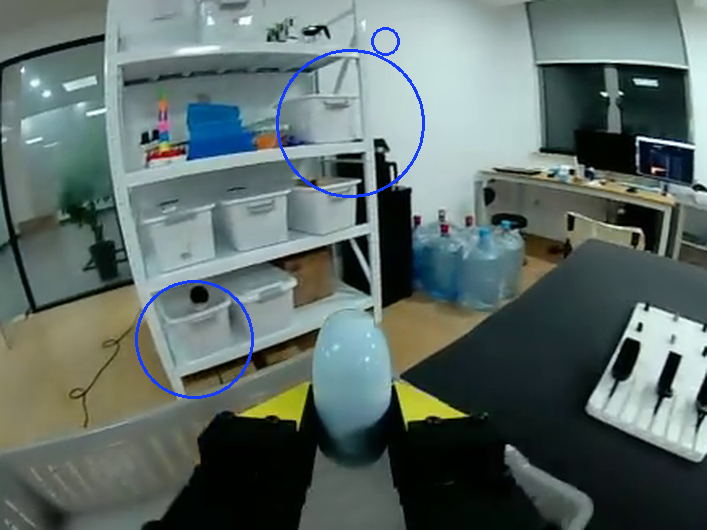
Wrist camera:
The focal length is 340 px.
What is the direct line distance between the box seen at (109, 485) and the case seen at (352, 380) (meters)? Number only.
0.257
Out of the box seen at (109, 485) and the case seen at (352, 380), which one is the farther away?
box
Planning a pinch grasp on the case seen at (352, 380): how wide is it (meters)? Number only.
0.025
